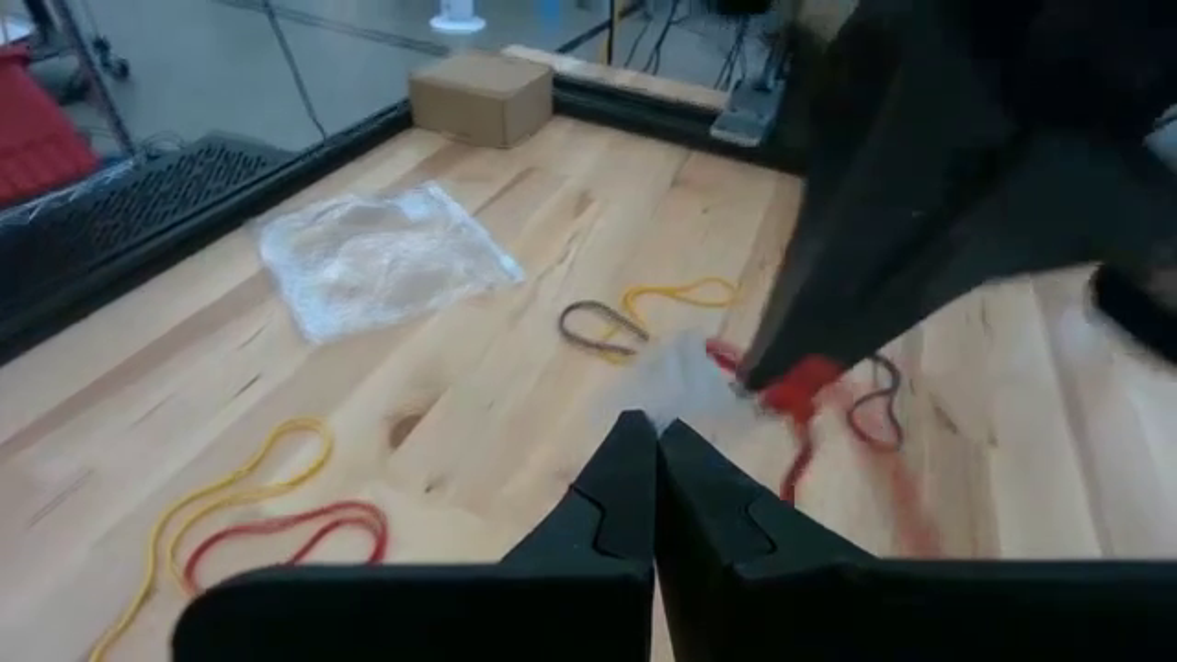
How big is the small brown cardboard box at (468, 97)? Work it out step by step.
True size ≈ 14.2 cm
Edge pixels: (410, 95), (551, 102)
Size in pixels = sqrt((551 - 410)^2 + (102 - 95)^2) = 141 px
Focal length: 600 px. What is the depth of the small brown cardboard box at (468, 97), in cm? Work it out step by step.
Distance from the camera = focal length * true size / size in pixels = 600 * 14.2 / 141 = 60.4 cm
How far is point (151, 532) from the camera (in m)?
0.268
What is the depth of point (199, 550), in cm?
26.3
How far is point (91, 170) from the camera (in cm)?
108.0
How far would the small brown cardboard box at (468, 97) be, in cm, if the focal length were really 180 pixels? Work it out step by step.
Distance from the camera = focal length * true size / size in pixels = 180 * 14.2 / 141 = 18.1 cm
